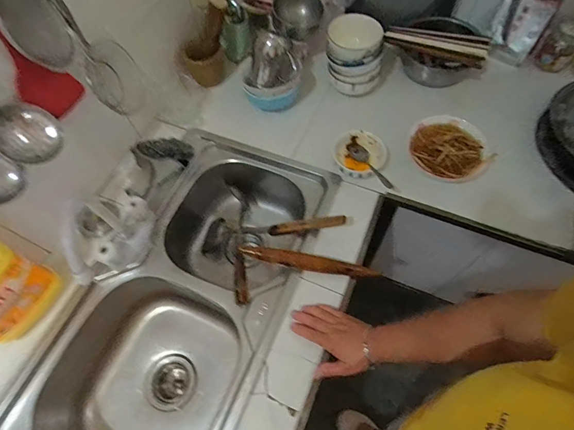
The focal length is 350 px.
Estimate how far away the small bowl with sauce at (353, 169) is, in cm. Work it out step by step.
Opposite edges: (333, 154), (388, 154)
Real size: about 12.2 cm
Size in pixels = 388 - 333 = 55 px
Depth = focal length * real size / size in pixels = 350 * 12.2 / 55 = 77.6 cm
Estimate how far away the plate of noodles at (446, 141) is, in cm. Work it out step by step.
Opposite edges: (409, 153), (496, 153)
Real size: about 18.6 cm
Size in pixels = 496 - 409 = 87 px
Depth = focal length * real size / size in pixels = 350 * 18.6 / 87 = 74.8 cm
